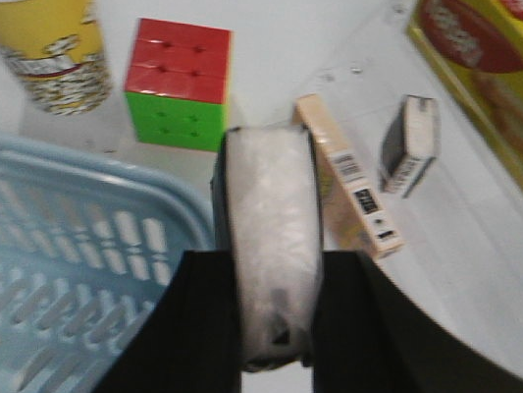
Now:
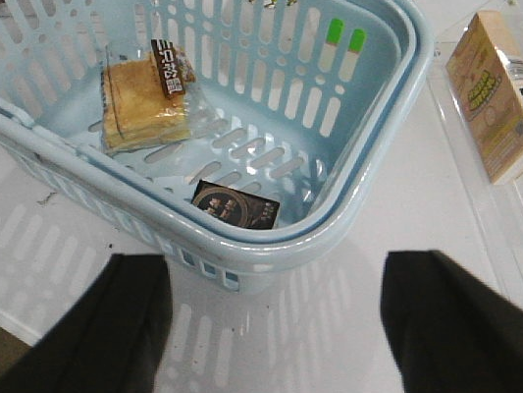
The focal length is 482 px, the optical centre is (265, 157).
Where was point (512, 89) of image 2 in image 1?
[346, 195]
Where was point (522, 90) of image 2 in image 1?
[356, 194]
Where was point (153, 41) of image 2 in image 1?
out of view
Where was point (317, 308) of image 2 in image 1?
out of view
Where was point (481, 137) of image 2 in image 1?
[331, 230]
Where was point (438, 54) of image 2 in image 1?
hidden
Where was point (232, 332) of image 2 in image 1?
out of view
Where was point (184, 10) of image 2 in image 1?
out of view
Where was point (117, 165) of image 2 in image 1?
out of view
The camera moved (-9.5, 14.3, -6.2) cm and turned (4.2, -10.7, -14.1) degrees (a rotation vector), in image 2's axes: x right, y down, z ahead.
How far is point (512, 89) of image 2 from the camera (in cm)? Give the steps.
Same point in image 1: (346, 195)
Lens distortion: small
With the camera's turn undone = (346, 195) rotated by (-4.2, 10.7, 14.1) degrees = (426, 265)
Parallax in y = 265 − 89 = 176 px
Pixels from centre = 265 − 157 = 108 px
Depth = (focal length × move down − pixels from centre × move ahead) ÷ parallax = (482 × 14.3 − 108 × (-6.2)) ÷ 176 = (6892.6 − (-669.6)) ÷ 176 = 7562.2 ÷ 176 = 43.0 cm
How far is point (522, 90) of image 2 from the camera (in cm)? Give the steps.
Same point in image 1: (356, 194)
Lens distortion: small
With the camera's turn undone = (356, 194) rotated by (-4.2, 10.7, 14.1) degrees = (437, 266)
Parallax in y = 266 − 90 = 176 px
Pixels from centre = 266 − 157 = 109 px
Depth = (focal length × move down − pixels from centre × move ahead) ÷ parallax = (482 × 14.3 − 109 × (-6.2)) ÷ 176 = (6892.6 − (-675.8)) ÷ 176 = 7568.4 ÷ 176 = 43.0 cm
